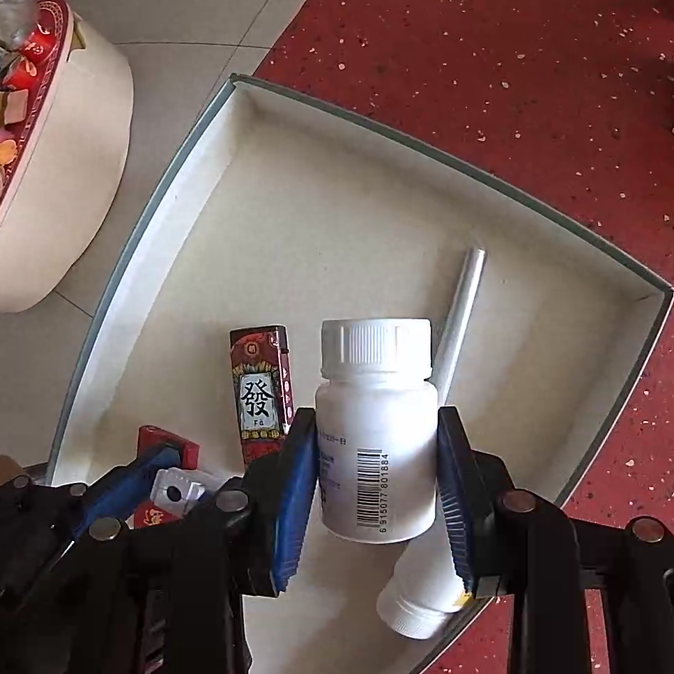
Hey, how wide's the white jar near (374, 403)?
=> 0.030 m.
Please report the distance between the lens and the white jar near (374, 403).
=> 0.100 m.
